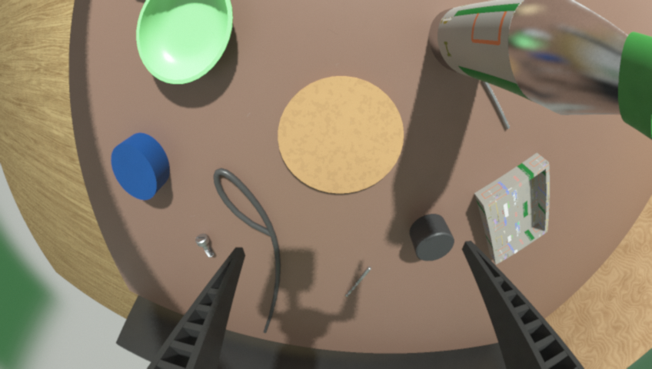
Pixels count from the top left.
How far must the end effector move forward until its tips are level with the cylinder at (140, 165)?

0.091 m

how much distance between gripper fingers and the surface at (317, 216)

0.141 m

how much do we translate the arm in the plane perpendicular to the gripper's axis to target the driver bit at (497, 104)

0.126 m to the right, then 0.041 m up

Along the approach axis only, how far from the fingertips to the coaster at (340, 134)?

0.110 m

What is the two-direction offset between the gripper axis and the drill bit at (359, 280)?

0.027 m to the right, then 0.172 m down

